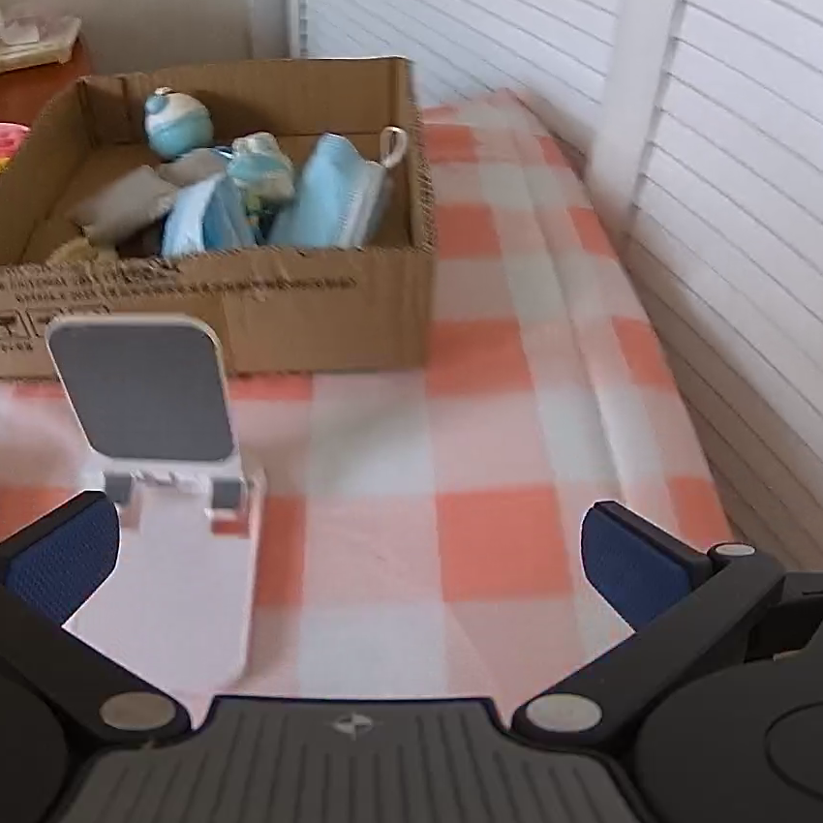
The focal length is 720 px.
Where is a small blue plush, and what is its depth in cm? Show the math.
Position in the image: (175, 119)
Edge pixels: (146, 133), (206, 108)
Apparent size = sqrt((206 - 146)^2 + (133 - 108)^2) = 65 px
Actual size: about 4.5 cm
Depth = focal length * actual size / apparent size = 720 * 4.5 / 65 = 49.8 cm
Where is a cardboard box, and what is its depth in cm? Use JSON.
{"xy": [278, 307], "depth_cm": 33.1}
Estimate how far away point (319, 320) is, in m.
0.337
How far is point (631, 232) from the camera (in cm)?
47.8
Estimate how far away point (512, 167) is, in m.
0.515
